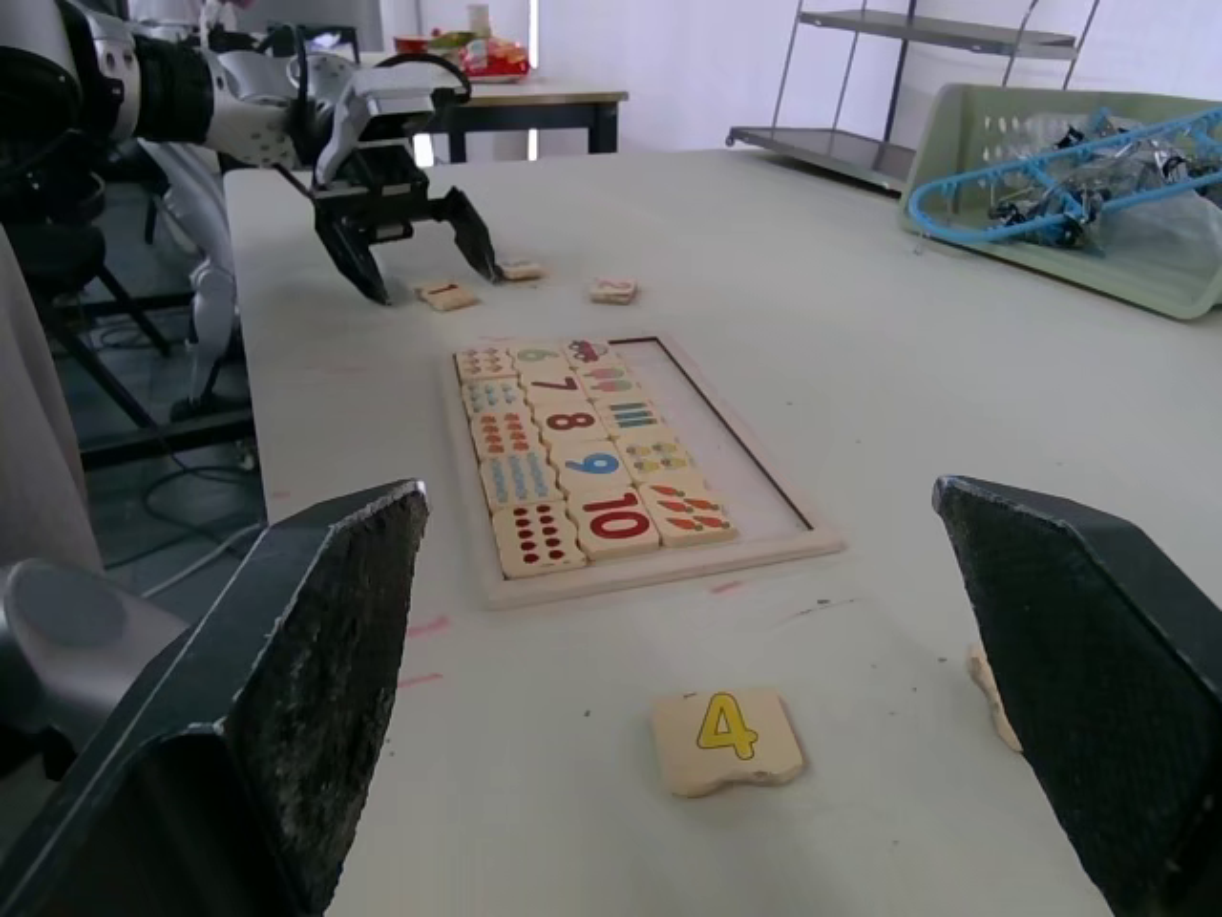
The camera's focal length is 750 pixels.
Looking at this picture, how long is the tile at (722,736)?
3.6 centimeters.

